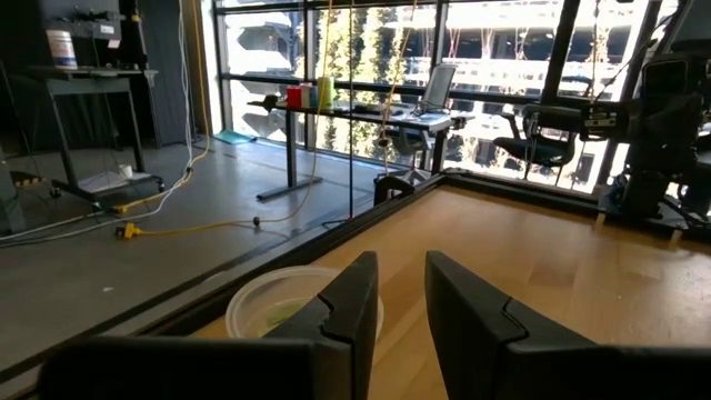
1. What's the depth of the point at (147,83) in this frame?
Estimated at 301 cm.
2. i need the depth for the point at (202,170)
It's 375 cm away.
3. is the point at (523,32) nearer to camera compared to the point at (109,232)
(yes/no)
no
